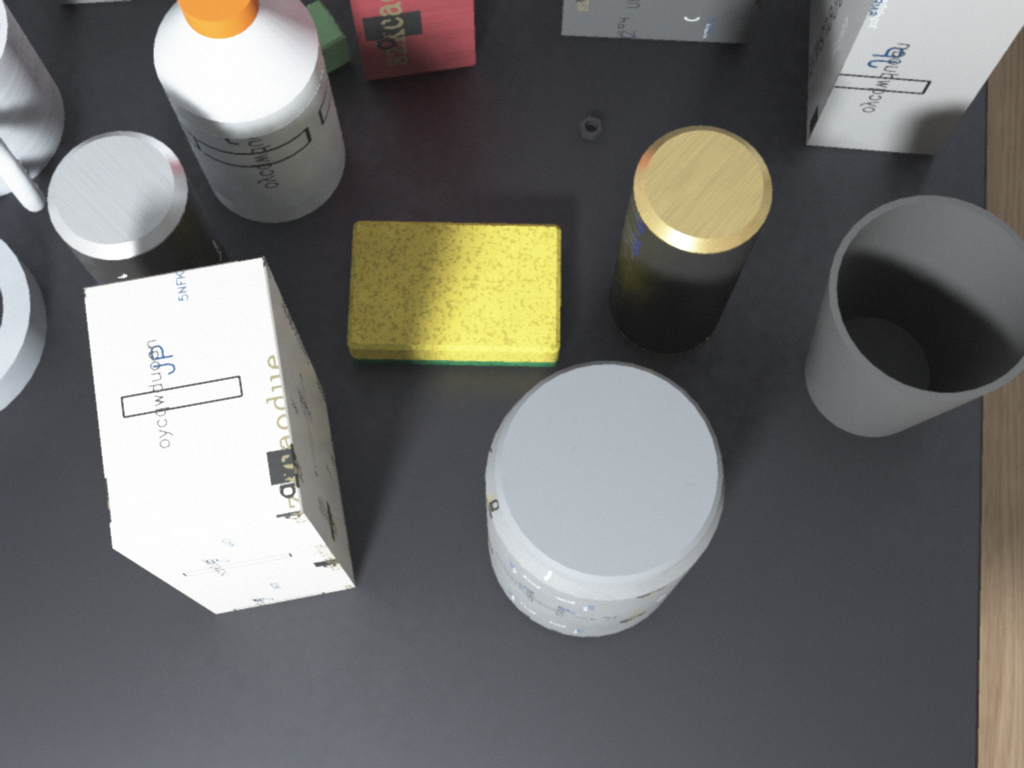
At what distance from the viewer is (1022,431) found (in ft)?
4.259

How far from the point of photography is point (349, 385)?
64.3 centimetres

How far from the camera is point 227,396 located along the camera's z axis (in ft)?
1.520

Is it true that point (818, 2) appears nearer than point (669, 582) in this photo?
No

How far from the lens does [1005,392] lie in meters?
1.309

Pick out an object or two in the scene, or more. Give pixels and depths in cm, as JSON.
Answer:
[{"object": "box", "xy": [216, 437], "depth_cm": 45.9}, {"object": "cup", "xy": [917, 315], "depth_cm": 63.3}]

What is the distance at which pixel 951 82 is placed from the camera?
61.1 cm

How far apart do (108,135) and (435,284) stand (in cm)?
16.4

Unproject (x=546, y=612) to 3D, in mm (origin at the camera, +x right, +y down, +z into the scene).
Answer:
(14, 92, 561)

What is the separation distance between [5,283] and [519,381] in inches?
9.38

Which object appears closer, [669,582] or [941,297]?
[669,582]

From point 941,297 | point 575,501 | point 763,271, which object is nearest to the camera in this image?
point 575,501

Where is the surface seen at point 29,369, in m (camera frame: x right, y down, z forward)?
(-0.222, -0.007, 0.638)

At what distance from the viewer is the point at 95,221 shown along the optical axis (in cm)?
52.1

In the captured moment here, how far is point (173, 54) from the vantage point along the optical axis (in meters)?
0.560

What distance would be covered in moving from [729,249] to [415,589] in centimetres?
21.0

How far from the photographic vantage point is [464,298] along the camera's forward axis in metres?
0.630

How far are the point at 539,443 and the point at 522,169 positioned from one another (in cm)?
22.4
